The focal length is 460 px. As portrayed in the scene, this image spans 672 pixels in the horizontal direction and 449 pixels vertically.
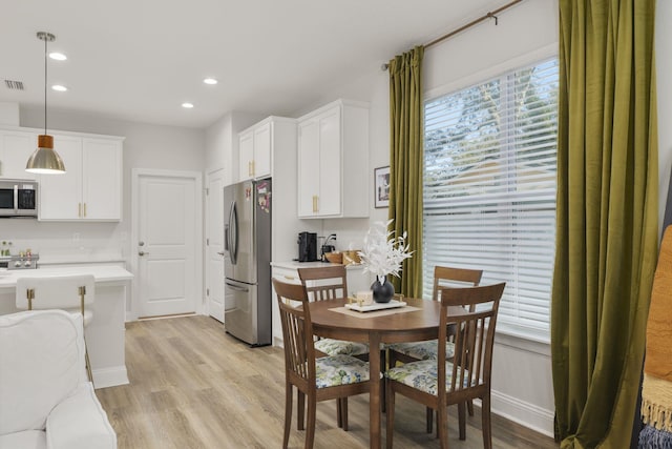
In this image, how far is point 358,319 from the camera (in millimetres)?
2457

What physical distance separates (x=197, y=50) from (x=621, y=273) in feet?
11.4

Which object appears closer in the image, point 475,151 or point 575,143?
point 575,143

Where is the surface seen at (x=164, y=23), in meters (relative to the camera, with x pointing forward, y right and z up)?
(3.38, -1.25, 1.46)

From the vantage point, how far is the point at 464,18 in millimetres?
3312

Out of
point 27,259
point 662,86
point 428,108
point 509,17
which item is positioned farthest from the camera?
point 27,259

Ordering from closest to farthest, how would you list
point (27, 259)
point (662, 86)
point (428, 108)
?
1. point (662, 86)
2. point (428, 108)
3. point (27, 259)

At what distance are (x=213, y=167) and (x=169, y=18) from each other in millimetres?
3276

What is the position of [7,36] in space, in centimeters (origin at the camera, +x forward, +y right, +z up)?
(355, -251, 144)

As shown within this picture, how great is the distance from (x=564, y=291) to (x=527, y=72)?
141cm

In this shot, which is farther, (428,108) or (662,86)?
(428,108)

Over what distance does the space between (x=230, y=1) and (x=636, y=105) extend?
248cm

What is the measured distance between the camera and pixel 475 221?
132 inches

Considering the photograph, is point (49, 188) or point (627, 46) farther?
point (49, 188)

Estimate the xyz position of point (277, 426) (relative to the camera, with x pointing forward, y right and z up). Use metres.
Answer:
(2.91, -0.37, -1.26)

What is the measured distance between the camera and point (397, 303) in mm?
2822

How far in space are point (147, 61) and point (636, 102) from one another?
3.74 m

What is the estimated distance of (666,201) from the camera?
225cm

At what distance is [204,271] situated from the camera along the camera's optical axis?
267 inches

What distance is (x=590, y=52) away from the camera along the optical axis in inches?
97.5

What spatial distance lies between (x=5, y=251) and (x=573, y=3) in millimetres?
6207

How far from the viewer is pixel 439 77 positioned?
11.9 feet

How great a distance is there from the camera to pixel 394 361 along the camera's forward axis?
3100 mm
